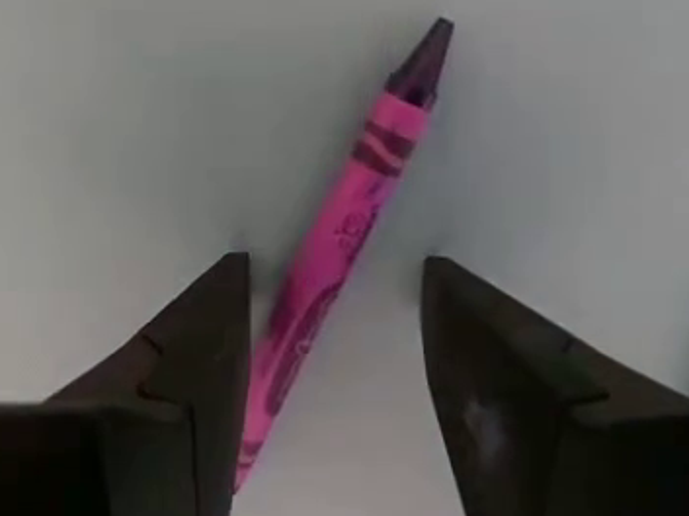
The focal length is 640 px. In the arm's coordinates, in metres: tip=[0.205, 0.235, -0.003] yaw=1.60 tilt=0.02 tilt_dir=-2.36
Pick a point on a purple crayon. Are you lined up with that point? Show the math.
Purple crayon: pixel (348, 221)
Spot straight below the gripper: (336, 284)
Error right in the image: about 0.001 m
Error up in the image: about 0.013 m
Image right, in the arm's axes = (cos(yaw), sin(yaw)) = (cos(1.60), sin(1.60)) = (-0.029, 1.000)
Image up, in the arm's axes = (-sin(yaw), cos(yaw)) = (-1.000, -0.029)
Move = error right * image right + error up * image up = 0.001 * (-0.029, 1.000) + 0.013 * (-1.000, -0.029) = (-0.013, 0.001) m
New position = tip + move = (0.205, 0.235) + (-0.013, 0.001) = (0.192, 0.236) m
Distance to move = sqrt((-0.013)^2 + 0.001^2) = 0.013 m
Lined up (within 0.02 m)? 0.013 < 0.02, so yes
